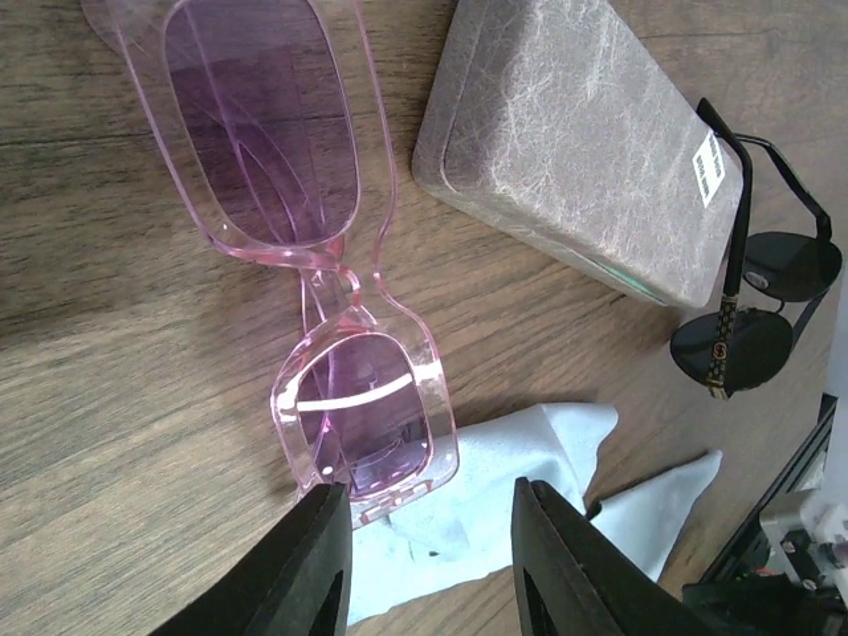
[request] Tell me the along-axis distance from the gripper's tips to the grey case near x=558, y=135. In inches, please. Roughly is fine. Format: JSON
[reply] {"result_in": 3}
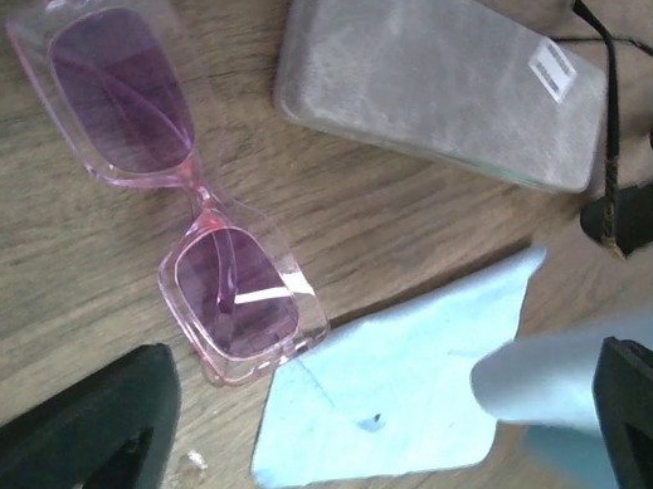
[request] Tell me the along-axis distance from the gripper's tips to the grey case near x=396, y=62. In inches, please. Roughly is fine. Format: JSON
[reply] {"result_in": 5}
